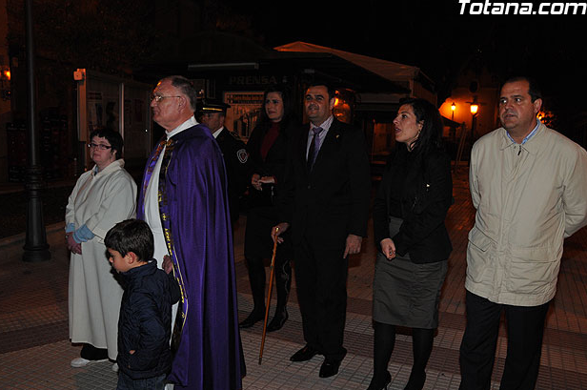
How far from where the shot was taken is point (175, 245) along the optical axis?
10.3 feet

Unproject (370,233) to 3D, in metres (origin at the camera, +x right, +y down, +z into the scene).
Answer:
(1.45, 0.72, 10.08)

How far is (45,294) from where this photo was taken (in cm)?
599

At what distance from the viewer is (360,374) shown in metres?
4.26

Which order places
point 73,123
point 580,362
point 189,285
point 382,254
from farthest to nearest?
point 73,123, point 580,362, point 382,254, point 189,285

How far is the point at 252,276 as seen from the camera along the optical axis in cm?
518

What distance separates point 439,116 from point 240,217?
26.1 feet

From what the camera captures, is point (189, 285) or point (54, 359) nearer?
point (189, 285)

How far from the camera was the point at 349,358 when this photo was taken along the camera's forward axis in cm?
457

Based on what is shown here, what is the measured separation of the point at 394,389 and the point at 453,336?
1.39 metres

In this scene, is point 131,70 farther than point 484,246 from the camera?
Yes

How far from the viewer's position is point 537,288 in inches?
126

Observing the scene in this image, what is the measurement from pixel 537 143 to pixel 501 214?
0.47m

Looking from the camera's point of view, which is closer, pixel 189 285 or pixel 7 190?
pixel 189 285

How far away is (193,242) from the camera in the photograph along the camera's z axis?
123 inches

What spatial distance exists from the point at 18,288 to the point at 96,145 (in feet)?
10.1

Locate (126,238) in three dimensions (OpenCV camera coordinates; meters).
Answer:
(-0.91, 0.24, 2.90)

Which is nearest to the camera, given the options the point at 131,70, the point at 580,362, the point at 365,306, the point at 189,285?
the point at 189,285

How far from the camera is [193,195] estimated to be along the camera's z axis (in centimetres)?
314

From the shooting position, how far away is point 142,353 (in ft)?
9.37

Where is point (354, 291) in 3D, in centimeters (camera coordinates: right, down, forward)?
(75, 119, 657)

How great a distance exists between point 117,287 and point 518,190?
2.96m

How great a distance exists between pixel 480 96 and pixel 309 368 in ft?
161
